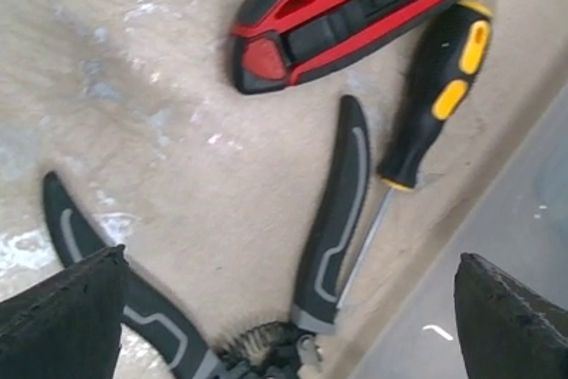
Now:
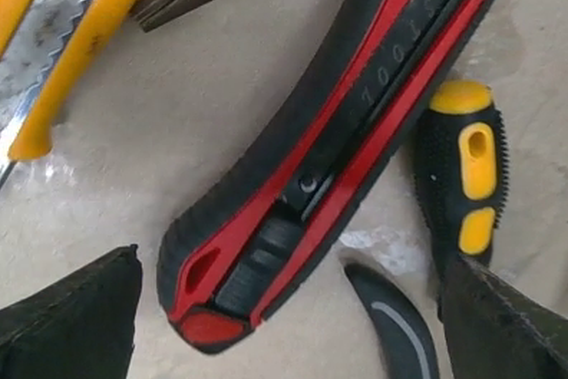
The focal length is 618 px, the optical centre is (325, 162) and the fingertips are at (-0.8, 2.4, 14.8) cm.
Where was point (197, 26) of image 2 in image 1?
out of view
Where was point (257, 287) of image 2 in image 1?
[314, 49]
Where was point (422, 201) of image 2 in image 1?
[419, 69]
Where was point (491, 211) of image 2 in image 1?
[464, 87]
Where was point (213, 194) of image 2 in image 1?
out of view
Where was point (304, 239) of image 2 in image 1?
[360, 33]
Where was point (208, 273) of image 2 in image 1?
[297, 12]
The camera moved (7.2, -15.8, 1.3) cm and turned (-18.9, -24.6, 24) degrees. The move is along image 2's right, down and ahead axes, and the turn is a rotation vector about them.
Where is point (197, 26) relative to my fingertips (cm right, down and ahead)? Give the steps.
In image 1: out of view, so can't triangulate
Depth ≈ 16.0 cm
Right of the camera = (x - centre x) · depth / focal length = (197 - 325) · 16.0 / 618 = -3.3 cm
Down from the camera = (y - centre y) · depth / focal length = (26 - 162) · 16.0 / 618 = -3.5 cm
Offset = (right, down, depth) - fingertips = (-3.3, -3.5, 16.0) - (-0.8, 2.4, 14.8) = (-2.5, -5.9, 1.2) cm
Would closing now pinch that exact spot? no
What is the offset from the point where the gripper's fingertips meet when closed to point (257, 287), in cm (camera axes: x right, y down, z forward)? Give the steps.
In image 1: (314, 49)
Lens distortion: small
Without the rotation = (314, 49) rotated by (18.9, 24.6, -24) degrees = (498, -244)
Disparity in y = -244 - 287 = -531 px
Pixels from centre = -244 - 162 = -406 px
Depth = (focal length · move down - pixels from centre · move ahead) / disparity = (618 · (-15.8) - (-406) · 1.3) / (-531) = (-9764.4 - (-527.8)) / (-531) = -9236.6 / (-531) = 17.4 cm
Right of the camera = (x - centre x) · depth / focal length = (257 - 325) · 17.4 / 618 = -1.9 cm
Down from the camera = (y - centre y) · depth / focal length = (287 - 162) · 17.4 / 618 = 3.5 cm
Offset = (right, down, depth) - fingertips = (-1.9, 3.5, 17.4) - (-0.8, 2.4, 14.8) = (-1.1, 1.1, 2.6) cm
Would closing now pinch that exact spot? no
